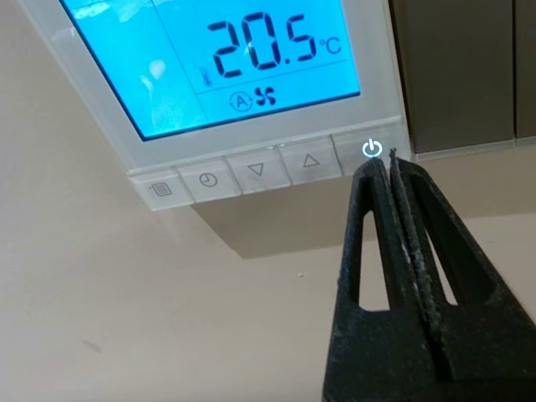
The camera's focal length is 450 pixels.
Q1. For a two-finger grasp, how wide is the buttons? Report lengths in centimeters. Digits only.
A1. 1.6

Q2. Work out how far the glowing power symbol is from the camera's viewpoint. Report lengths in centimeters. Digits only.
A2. 12.8

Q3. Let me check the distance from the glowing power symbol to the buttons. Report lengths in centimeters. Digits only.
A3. 3.4

